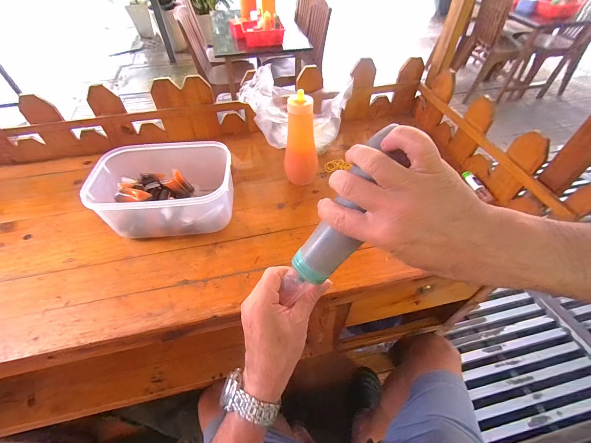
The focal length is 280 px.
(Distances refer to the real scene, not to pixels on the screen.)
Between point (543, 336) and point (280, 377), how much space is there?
127.2 cm

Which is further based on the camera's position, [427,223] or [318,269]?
[318,269]

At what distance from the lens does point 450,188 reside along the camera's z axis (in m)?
0.212

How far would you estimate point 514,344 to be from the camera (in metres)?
1.084

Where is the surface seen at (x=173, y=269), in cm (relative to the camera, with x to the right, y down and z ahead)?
(-20.0, 7.9, 45.5)

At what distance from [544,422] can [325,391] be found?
0.718 meters

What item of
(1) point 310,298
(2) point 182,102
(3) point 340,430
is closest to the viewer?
(1) point 310,298

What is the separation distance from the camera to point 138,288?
43.5 centimetres

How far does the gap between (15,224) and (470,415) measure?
3.058ft

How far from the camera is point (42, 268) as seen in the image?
0.459 metres

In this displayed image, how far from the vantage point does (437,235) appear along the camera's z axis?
0.211 m

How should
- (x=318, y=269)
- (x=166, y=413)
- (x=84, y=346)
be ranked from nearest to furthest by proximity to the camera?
1. (x=318, y=269)
2. (x=84, y=346)
3. (x=166, y=413)

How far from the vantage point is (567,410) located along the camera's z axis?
929mm

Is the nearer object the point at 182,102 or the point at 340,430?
the point at 182,102

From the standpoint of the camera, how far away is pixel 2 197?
0.559 m

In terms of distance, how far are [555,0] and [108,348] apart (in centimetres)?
301.9

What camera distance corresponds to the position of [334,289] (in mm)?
434

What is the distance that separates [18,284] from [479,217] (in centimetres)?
62.8

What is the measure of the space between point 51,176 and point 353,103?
27.62 inches

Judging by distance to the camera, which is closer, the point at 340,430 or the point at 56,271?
the point at 56,271

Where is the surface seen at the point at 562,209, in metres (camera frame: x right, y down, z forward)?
(0.410, -0.018, 0.425)

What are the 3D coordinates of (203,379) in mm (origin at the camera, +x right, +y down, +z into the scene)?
(-214, 368, 648)

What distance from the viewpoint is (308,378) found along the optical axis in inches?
43.67
